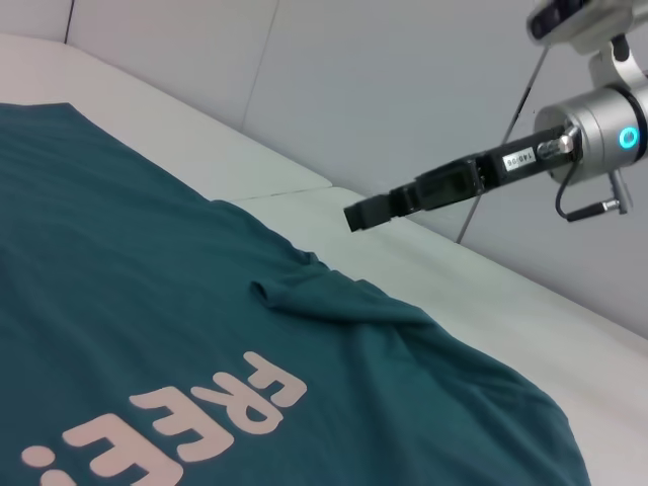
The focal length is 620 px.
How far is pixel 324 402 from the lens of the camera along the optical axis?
1.232 feet

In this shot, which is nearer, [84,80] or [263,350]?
[263,350]

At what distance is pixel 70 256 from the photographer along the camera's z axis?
16.74 inches

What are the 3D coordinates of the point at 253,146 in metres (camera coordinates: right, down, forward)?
(-0.094, -0.150, 0.916)

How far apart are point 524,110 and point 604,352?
0.31 m

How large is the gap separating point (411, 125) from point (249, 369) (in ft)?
1.79

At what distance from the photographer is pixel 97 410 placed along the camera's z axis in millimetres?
302

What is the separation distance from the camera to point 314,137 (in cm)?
90.9

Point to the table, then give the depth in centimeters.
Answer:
[486, 294], 67.8 centimeters

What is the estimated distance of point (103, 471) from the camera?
0.27 meters

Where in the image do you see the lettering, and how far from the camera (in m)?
(193, 415), 0.323 m

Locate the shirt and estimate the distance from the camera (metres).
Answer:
(123, 305), 0.394 metres

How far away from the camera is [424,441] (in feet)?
1.22

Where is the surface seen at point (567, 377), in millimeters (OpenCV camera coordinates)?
(221, 115, 549)

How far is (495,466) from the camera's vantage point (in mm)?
374

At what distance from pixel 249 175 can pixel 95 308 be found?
41.6cm

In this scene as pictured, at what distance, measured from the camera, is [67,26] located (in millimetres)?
1081

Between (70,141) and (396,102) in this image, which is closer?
(70,141)

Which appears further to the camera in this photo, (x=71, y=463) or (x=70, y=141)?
(x=70, y=141)

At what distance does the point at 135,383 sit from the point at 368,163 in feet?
1.98
